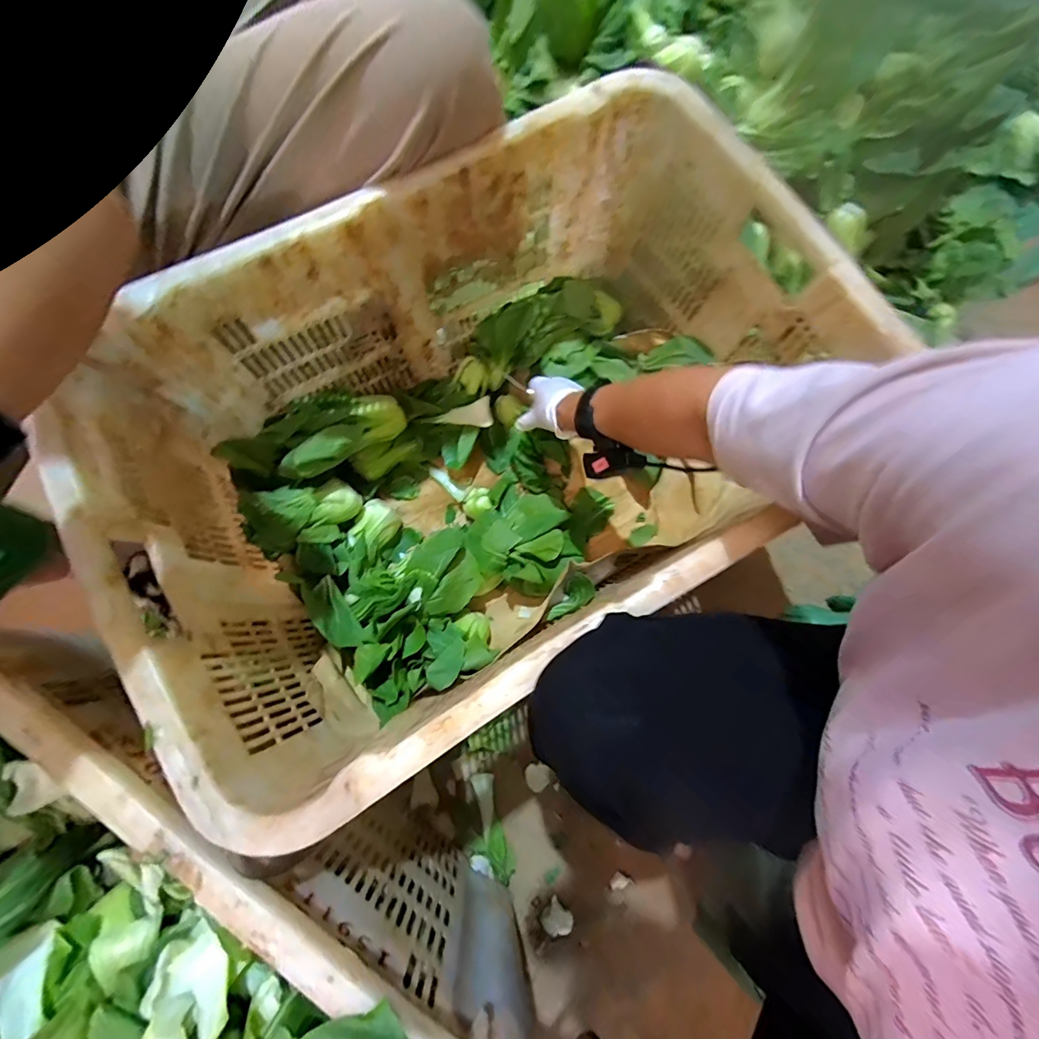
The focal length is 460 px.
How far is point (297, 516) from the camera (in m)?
0.586
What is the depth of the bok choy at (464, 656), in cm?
58.3
